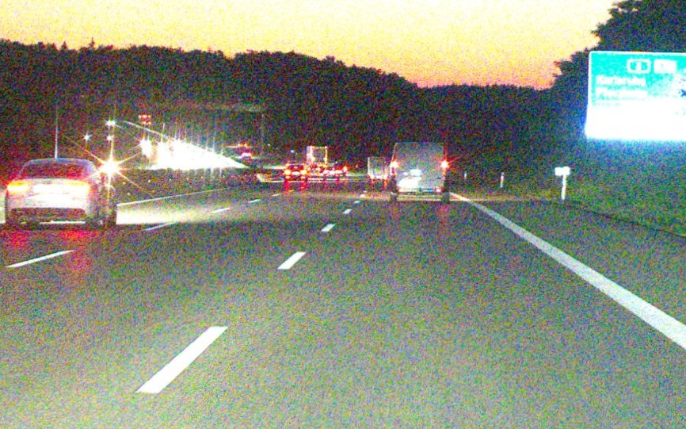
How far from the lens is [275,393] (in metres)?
16.8

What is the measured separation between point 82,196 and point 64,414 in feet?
116

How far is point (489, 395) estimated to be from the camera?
54.7 feet

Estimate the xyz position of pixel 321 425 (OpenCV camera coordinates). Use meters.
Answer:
(-0.12, 1.14, 14.90)

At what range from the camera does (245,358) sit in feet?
63.1

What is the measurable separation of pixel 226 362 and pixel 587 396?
137 inches

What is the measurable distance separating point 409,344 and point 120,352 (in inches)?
92.5

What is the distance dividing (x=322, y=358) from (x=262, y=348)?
0.97 metres

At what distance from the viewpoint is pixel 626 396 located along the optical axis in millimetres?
16554

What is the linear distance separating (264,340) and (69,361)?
8.60 feet

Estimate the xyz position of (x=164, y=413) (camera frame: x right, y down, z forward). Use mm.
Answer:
(-1008, 1118, 15438)

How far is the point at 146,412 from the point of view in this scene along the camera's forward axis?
15.4 metres

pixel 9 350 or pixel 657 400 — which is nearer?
pixel 657 400

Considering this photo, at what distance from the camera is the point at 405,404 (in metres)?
16.1

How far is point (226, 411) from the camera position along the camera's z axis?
1555 centimetres

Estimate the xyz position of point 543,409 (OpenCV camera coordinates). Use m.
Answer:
(1.15, 1.12, 15.63)

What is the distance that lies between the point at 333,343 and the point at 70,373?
11.1 feet

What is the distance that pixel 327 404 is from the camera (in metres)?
16.1

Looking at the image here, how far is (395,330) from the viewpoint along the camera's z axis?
73.7 feet
